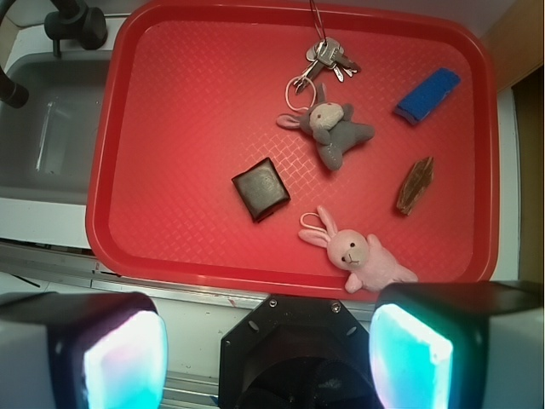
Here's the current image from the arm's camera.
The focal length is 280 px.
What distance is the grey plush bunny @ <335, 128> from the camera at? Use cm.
26.1 cm
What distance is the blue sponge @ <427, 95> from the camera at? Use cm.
27.7 cm
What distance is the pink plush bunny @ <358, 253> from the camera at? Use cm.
25.1 cm
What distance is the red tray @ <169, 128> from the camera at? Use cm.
30.0 cm
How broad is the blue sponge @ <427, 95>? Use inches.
1.1 in
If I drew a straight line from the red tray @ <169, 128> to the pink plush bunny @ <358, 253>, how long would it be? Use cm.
23.0 cm
